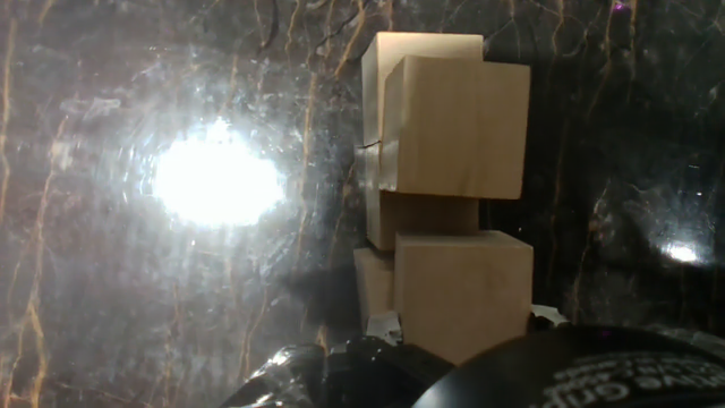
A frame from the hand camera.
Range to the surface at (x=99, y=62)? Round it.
26 cm
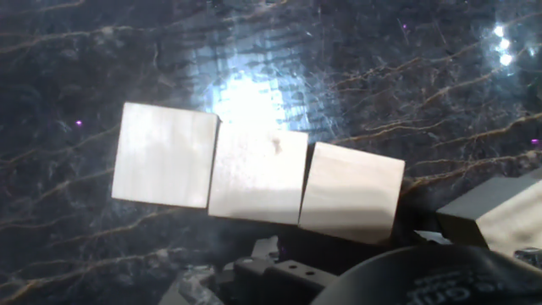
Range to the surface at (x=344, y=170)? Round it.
21 cm
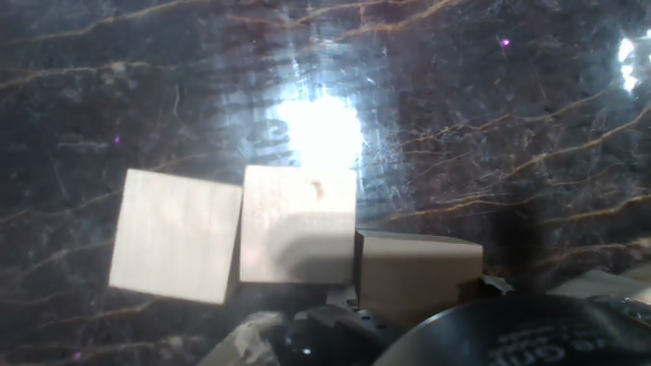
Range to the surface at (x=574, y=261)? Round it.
25 cm
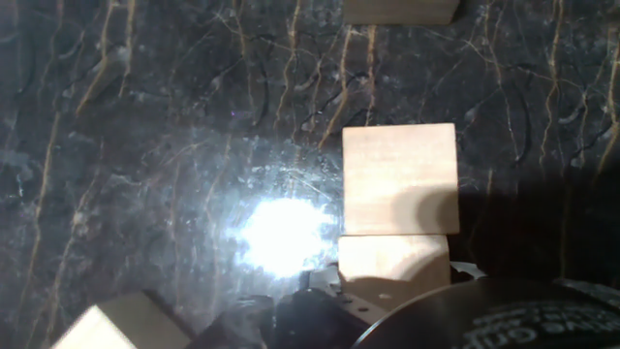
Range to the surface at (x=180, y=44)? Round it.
26 cm
